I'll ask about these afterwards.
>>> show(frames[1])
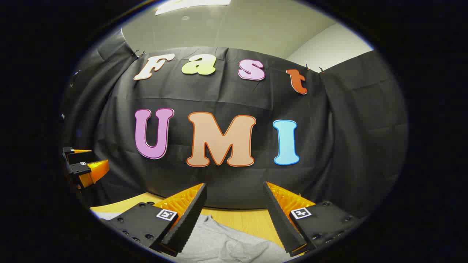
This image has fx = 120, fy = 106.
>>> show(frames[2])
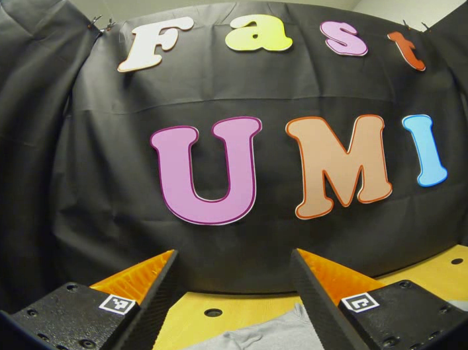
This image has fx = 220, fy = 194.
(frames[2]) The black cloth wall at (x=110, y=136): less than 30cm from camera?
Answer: no
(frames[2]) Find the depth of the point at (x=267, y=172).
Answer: 55.0cm
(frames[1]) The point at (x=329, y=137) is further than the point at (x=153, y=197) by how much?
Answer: 14.6cm
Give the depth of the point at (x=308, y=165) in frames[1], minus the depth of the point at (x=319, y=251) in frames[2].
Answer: 9.5cm
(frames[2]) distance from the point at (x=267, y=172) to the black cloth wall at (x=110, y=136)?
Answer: 49.8cm
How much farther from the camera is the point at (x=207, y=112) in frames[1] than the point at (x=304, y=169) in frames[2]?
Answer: 11.4cm
